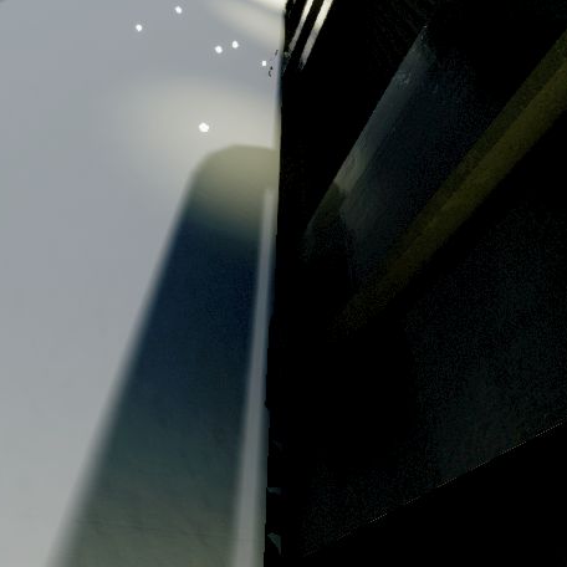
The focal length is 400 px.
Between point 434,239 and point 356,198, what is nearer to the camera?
point 434,239

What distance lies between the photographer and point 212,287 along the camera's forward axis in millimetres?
4054

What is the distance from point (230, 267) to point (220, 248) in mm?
297

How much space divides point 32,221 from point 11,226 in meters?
0.18

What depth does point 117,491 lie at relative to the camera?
8.78 feet

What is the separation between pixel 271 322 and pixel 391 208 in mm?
2030

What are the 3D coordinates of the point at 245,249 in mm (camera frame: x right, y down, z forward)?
(-438, -423, 4622)

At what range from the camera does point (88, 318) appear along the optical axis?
3339mm

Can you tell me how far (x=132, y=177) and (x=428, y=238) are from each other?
3809 millimetres

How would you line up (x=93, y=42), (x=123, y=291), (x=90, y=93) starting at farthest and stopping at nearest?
(x=93, y=42)
(x=90, y=93)
(x=123, y=291)

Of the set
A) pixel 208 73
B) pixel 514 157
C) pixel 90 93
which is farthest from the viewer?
pixel 208 73

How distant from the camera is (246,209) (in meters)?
5.13

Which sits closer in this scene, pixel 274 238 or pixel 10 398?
pixel 10 398

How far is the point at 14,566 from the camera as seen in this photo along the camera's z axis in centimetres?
229

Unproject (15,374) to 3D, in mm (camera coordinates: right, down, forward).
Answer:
(-1862, 617, 2858)

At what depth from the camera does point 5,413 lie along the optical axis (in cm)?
269

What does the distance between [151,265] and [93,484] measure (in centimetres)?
194

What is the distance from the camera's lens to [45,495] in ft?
8.29

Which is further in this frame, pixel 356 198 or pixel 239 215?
pixel 239 215

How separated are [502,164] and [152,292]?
304 centimetres

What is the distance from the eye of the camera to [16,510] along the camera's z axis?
95.7 inches

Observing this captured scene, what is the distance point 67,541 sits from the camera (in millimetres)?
2438

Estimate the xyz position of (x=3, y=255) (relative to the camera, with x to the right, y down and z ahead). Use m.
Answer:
(-2.37, -0.26, 3.39)
